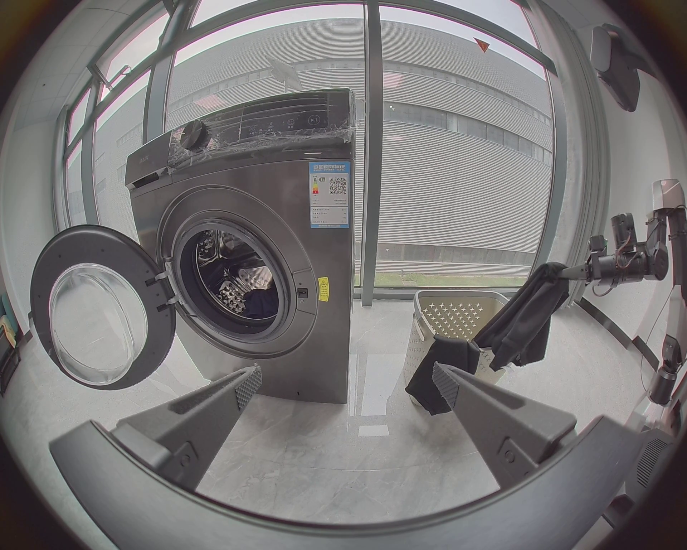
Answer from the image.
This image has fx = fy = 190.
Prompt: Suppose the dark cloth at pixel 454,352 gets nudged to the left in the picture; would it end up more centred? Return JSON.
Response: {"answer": "yes"}

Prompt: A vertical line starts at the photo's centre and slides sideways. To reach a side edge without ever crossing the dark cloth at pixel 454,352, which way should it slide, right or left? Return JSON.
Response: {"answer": "left"}

